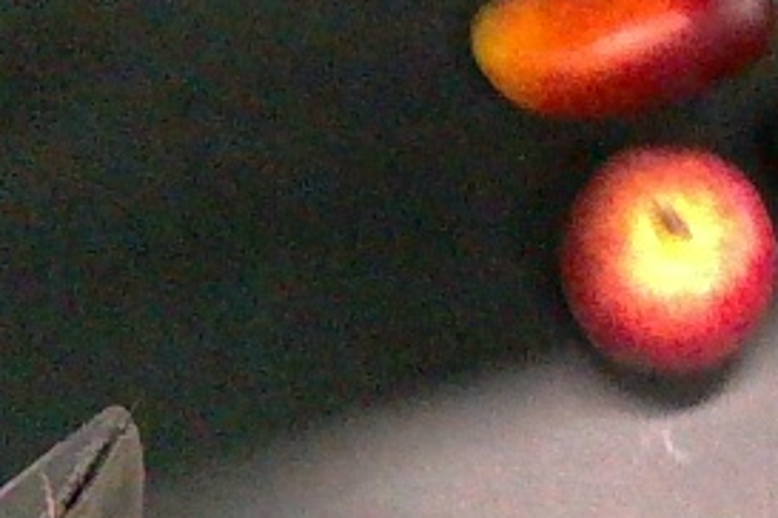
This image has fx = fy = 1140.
Is a finger opening of 5 centimeters too small for the apple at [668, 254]? Write 1 for yes and 0 for no.
=> 1
Which is it in the photo: is the fruit at [642, 27] up or down from the apple?
=> Up.
right or left: to end up in the horizontal centre of the frame, which way does the fruit at [642, 27] move?
=> Left.
